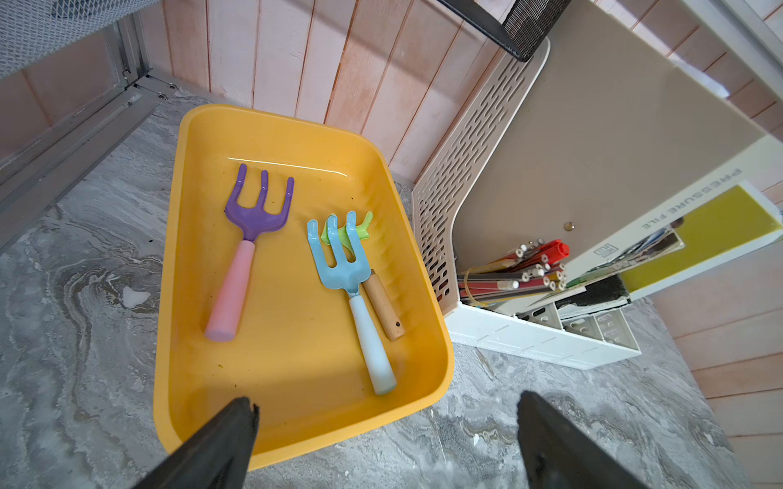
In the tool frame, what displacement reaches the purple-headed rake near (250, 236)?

It's 15.3 cm left, 4.0 cm down and 22.3 cm forward.

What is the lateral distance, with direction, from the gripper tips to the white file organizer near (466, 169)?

10.6 cm right or so.

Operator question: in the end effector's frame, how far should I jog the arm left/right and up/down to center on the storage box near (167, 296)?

Aligning the claw with the storage box near (167, 296) in the gripper's own frame takes 15.9 cm left and 3.1 cm down.

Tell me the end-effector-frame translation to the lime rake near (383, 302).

The fingertips will meet the lime rake near (383, 302) after a gripper-frame move of 0.1 cm left, 11.4 cm down and 20.6 cm forward.

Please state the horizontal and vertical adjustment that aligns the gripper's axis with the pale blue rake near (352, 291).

To center the pale blue rake near (352, 291) on the tool axis, the gripper moves 3.9 cm left and 10.2 cm down.

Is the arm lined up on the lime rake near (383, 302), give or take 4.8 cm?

No

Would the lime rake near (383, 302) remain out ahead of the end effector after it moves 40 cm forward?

No

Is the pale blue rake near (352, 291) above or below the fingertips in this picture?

The pale blue rake near (352, 291) appears above the fingertips in the picture.

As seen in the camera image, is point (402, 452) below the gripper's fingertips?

Yes.

